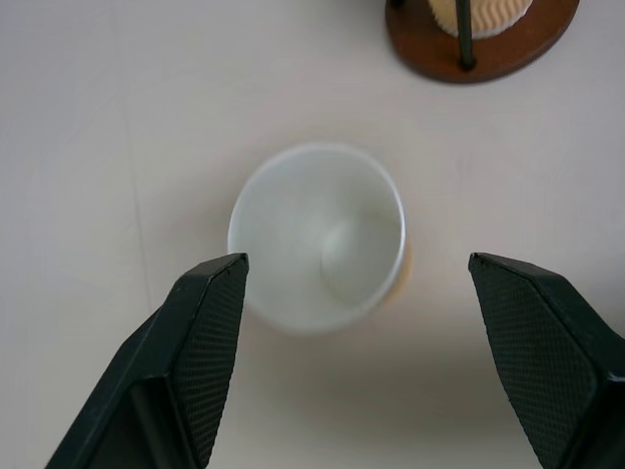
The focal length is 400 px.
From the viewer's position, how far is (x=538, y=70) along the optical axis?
20.8 centimetres

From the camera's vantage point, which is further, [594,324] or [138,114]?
[138,114]

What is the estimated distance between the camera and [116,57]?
0.330 metres

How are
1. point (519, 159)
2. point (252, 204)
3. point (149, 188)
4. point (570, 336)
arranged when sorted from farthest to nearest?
point (149, 188), point (519, 159), point (252, 204), point (570, 336)

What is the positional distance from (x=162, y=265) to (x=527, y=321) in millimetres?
251

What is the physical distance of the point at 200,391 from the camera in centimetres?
6.8

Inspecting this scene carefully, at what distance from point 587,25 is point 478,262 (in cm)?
18.8

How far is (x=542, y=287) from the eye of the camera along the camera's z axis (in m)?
0.073

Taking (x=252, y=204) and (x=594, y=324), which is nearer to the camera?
(x=594, y=324)

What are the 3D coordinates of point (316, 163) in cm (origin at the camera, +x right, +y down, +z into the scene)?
(0.2, -3.0, 17.0)

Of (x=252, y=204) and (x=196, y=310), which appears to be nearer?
(x=196, y=310)

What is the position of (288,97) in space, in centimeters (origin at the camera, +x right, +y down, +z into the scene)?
(-1.5, -9.0, 25.9)

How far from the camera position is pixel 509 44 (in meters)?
0.212

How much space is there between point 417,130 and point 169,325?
7.71 inches

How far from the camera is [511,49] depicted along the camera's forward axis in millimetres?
211

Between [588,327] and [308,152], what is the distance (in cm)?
12.1

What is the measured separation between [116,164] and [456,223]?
0.842ft

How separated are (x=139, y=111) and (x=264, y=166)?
0.641ft

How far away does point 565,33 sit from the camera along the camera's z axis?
20.7 centimetres

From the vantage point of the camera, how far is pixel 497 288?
0.290ft

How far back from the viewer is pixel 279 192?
7.07 inches

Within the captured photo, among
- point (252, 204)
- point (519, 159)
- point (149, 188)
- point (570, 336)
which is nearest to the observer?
point (570, 336)

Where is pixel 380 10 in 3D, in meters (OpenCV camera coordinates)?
(0.042, -0.140, 0.244)
